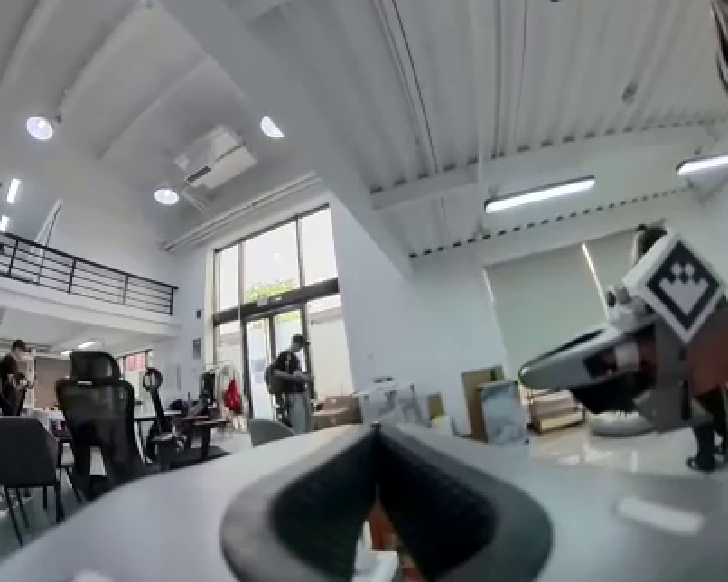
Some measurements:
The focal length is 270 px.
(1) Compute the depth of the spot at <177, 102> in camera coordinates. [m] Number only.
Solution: 3.844
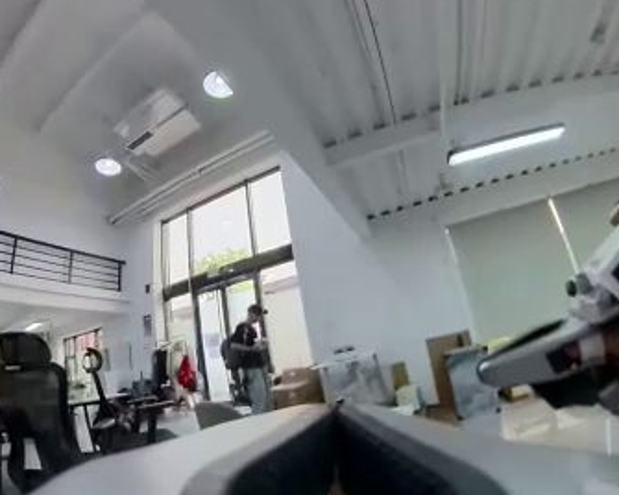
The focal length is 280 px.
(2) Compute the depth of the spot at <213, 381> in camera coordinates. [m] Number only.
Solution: 4.921
